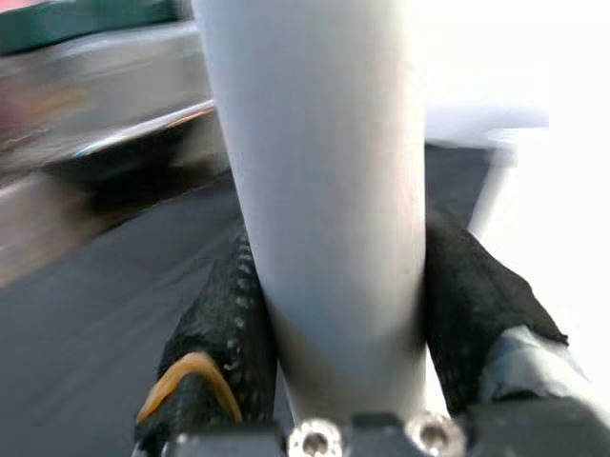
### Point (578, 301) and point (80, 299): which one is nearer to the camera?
point (578, 301)

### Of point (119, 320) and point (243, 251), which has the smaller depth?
point (243, 251)

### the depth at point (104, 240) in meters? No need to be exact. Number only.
0.37

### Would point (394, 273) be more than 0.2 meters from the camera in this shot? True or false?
false

